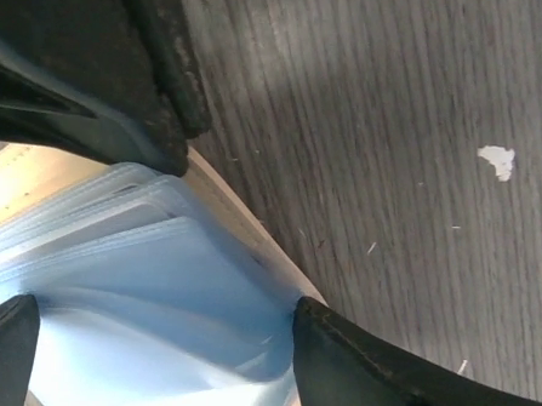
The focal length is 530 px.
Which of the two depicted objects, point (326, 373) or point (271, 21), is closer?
point (326, 373)

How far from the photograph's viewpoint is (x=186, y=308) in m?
0.13

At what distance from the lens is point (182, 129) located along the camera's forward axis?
105 millimetres

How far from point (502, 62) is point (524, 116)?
0.01m

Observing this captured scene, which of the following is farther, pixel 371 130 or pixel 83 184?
pixel 371 130

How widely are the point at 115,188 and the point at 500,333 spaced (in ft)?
0.38

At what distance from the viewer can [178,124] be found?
0.333 ft

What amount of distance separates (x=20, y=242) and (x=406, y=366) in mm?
92

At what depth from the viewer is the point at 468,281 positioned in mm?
155

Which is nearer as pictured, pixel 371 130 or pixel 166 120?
pixel 166 120

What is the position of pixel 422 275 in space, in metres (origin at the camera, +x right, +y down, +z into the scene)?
(0.041, 0.021, 0.155)

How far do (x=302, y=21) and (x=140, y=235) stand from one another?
65 millimetres

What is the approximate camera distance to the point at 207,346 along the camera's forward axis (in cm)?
13.1

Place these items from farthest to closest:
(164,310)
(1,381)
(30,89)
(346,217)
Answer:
(346,217) → (164,310) → (1,381) → (30,89)

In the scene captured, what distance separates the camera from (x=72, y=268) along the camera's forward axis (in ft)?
0.40

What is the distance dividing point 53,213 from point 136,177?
0.03 meters

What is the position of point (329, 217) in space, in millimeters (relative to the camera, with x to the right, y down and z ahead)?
(15, 4, 151)

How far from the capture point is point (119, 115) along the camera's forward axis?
0.08 m

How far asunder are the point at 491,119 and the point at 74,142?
3.90 inches

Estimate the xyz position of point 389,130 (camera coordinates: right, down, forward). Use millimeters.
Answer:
(29, -18, 142)

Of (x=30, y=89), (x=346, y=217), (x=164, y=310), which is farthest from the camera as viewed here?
(x=346, y=217)

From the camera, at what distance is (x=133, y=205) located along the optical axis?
11.3 centimetres

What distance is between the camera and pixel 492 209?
147 millimetres
